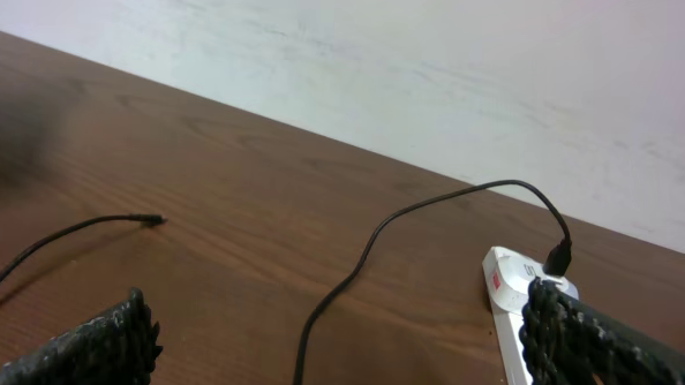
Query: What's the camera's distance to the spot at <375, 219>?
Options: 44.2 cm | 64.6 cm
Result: 44.2 cm
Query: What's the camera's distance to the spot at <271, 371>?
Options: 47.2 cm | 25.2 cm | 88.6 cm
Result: 25.2 cm
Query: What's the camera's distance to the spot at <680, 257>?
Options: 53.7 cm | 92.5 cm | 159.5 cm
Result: 53.7 cm
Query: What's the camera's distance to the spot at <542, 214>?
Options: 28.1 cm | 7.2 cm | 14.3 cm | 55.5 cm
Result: 55.5 cm
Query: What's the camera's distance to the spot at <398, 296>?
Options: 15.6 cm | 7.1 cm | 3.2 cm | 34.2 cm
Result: 34.2 cm
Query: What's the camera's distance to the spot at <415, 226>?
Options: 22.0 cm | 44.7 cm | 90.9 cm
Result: 44.7 cm
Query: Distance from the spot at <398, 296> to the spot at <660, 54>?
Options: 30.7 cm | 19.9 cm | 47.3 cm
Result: 47.3 cm
